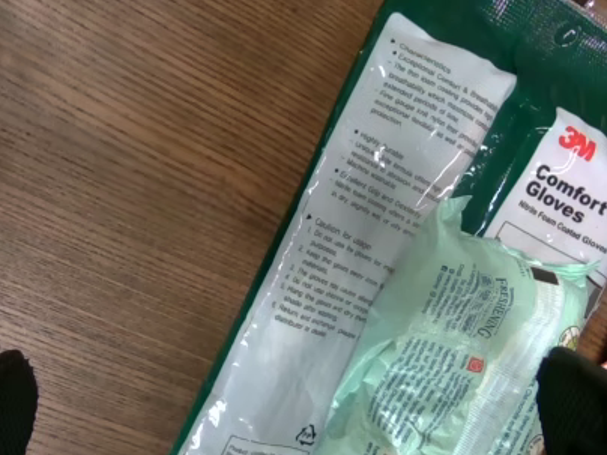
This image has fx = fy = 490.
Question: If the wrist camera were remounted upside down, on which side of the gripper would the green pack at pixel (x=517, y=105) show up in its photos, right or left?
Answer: left

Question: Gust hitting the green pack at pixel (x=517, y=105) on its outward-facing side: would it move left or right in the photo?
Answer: left

